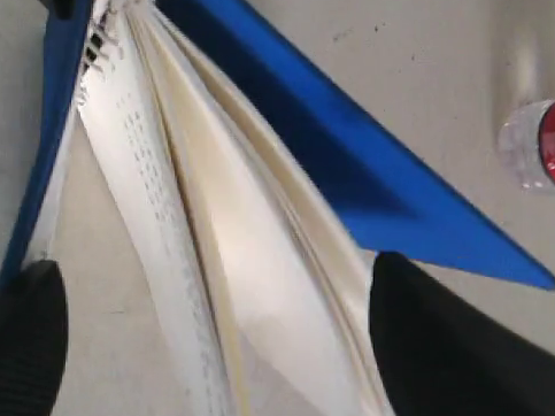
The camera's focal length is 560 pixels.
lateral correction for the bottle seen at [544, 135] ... right by 213 mm
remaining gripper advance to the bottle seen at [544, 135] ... 241 mm
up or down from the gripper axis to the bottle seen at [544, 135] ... down
